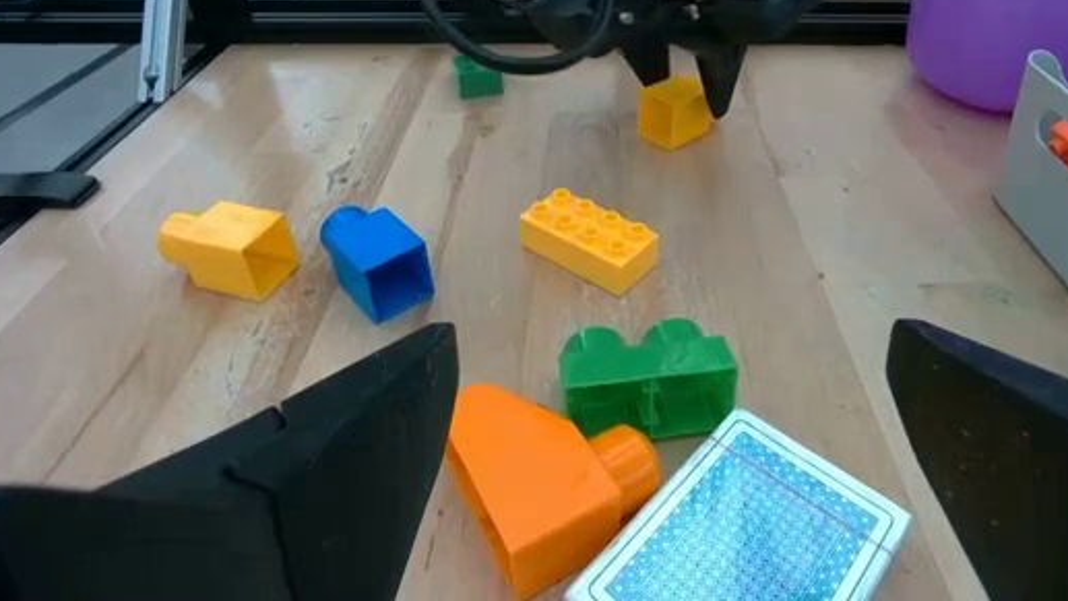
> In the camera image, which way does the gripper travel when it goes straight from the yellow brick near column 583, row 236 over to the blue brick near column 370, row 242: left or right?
left
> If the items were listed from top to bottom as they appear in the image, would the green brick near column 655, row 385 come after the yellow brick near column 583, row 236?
yes
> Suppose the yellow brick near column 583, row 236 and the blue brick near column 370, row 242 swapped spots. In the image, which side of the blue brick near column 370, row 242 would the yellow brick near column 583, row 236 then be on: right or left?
left
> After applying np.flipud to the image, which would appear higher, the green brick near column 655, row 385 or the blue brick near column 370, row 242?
the green brick
